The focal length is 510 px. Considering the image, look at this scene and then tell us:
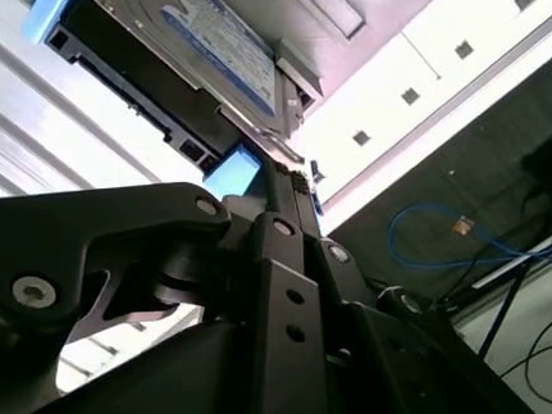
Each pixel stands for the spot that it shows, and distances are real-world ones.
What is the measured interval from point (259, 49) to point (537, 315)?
133.2 cm

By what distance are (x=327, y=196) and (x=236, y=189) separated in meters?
0.192

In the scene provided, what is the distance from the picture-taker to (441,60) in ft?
1.042

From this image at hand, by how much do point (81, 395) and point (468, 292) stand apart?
1.416 meters

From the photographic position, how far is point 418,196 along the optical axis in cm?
129.7

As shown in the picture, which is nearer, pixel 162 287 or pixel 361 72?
pixel 162 287

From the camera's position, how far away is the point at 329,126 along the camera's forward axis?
33.7 cm

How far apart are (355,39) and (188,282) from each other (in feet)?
0.722

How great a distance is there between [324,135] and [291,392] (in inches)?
10.99

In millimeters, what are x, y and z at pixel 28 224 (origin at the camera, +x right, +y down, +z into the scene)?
(-41, 3, 82)

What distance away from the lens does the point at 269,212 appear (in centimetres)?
12.5

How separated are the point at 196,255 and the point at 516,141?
1.271m

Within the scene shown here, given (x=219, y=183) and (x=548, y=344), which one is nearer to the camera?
(x=219, y=183)

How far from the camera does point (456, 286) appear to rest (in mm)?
1429

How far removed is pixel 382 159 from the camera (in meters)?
0.349

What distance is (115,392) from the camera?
0.214 ft

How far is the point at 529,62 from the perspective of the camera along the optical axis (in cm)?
31.9

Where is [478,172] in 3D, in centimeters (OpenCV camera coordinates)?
(49.1, -8.3, 126.8)

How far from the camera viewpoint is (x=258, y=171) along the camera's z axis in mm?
163

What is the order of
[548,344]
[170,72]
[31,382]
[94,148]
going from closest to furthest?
[31,382] → [170,72] → [94,148] → [548,344]

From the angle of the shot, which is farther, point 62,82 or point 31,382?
point 62,82

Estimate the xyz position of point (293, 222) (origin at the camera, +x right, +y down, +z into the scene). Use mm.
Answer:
(4, 4, 128)

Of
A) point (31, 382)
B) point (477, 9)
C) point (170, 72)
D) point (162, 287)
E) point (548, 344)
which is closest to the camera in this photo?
point (31, 382)
